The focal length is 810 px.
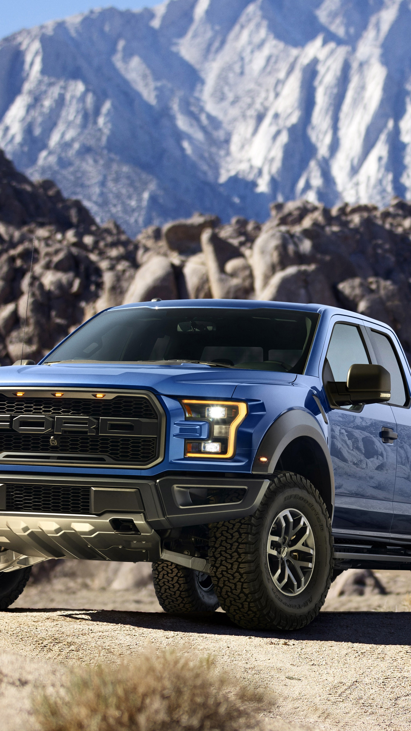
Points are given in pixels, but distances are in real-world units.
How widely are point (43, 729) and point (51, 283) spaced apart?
42.6m

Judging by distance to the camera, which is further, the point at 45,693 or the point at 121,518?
the point at 121,518

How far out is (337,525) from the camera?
17.3 feet

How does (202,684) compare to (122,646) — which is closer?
(202,684)

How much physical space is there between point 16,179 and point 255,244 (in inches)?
951

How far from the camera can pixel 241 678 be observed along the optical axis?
11.1ft

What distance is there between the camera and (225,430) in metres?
4.20

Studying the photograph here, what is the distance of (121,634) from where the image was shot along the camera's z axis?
423 cm

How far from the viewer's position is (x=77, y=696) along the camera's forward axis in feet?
9.29

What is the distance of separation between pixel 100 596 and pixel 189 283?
1672cm

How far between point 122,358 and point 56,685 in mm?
3047

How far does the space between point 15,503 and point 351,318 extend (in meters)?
2.97

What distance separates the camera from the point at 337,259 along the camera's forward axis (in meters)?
41.4

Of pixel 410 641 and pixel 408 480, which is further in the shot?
pixel 408 480

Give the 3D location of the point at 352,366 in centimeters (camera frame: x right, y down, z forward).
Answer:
(92, 1, 509)

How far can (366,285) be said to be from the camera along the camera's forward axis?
133 ft

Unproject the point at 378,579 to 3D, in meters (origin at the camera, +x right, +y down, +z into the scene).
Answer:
(4.28, 5.29, 20.02)

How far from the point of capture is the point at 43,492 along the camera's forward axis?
14.1ft

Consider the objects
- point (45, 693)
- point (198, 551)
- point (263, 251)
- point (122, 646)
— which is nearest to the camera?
point (45, 693)

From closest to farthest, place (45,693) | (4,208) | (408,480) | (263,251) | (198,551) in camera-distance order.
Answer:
(45,693), (198,551), (408,480), (263,251), (4,208)

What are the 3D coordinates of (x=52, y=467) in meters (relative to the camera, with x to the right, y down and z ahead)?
(-0.81, 0.54, 4.26)

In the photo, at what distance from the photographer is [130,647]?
12.7ft

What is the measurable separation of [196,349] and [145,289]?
111ft
